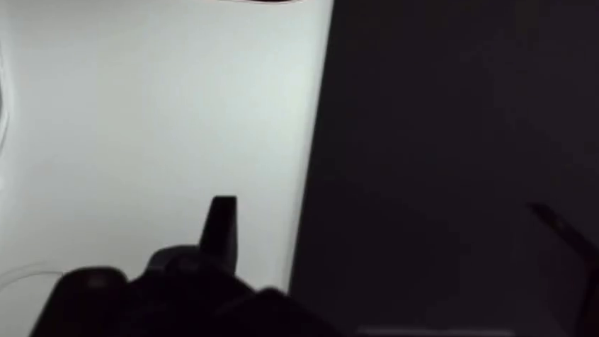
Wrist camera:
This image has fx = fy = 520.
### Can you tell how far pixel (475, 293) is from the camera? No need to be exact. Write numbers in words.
Six hundred thirteen millimetres

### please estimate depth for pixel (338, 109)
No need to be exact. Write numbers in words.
Five hundred thirty-seven millimetres

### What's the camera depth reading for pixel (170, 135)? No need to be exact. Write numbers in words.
Five hundred forty millimetres

